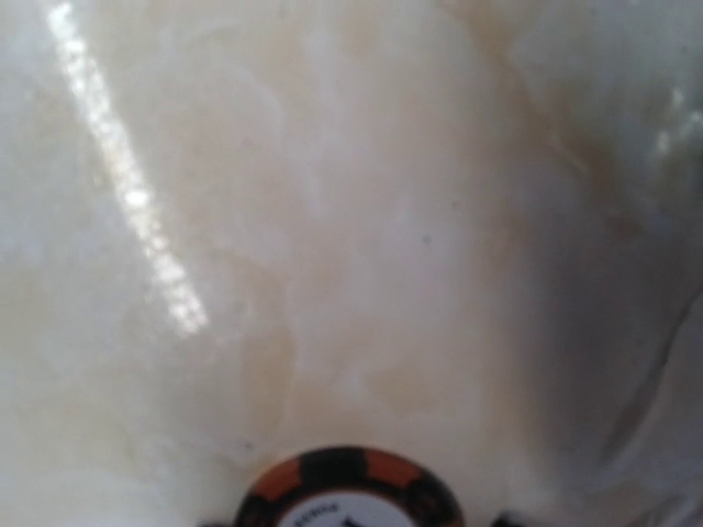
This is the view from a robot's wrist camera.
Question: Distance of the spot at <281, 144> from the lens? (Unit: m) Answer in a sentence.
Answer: The range from the camera to the spot at <281, 144> is 0.080 m.

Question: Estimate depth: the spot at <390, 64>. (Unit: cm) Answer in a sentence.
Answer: The camera sees the spot at <390, 64> at a depth of 7.7 cm.

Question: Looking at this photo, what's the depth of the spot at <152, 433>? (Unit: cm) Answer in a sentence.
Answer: The distance from the camera to the spot at <152, 433> is 8.9 cm.

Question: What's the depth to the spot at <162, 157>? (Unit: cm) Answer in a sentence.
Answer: The z-distance from the camera to the spot at <162, 157> is 8.0 cm.

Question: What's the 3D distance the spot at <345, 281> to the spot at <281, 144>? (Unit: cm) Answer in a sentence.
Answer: The spot at <345, 281> and the spot at <281, 144> sit about 2.2 cm from each other.

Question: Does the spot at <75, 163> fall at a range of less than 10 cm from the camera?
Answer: Yep

